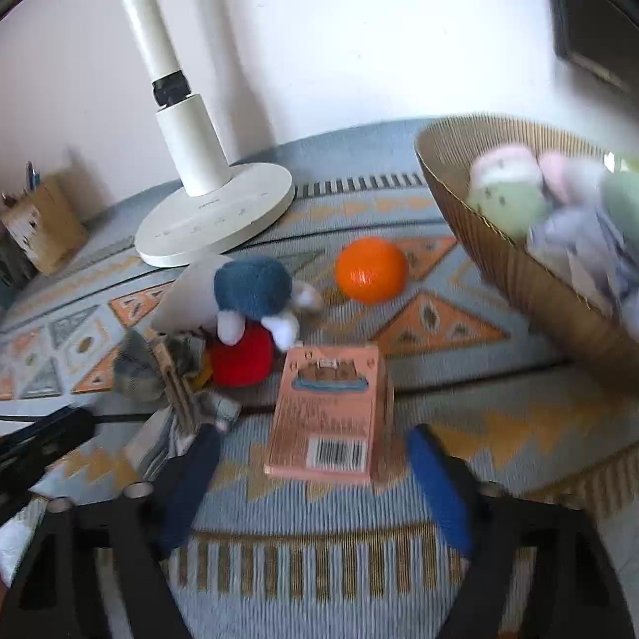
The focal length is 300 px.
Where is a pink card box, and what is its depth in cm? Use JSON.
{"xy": [327, 423], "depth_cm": 11.0}
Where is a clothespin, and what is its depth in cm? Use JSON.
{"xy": [171, 389], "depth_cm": 13.1}
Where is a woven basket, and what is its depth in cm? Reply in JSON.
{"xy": [549, 304], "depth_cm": 7.7}
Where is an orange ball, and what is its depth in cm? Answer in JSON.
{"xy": [371, 276], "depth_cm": 14.3}
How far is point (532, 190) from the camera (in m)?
0.106
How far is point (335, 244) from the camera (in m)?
0.198
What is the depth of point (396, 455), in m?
0.117
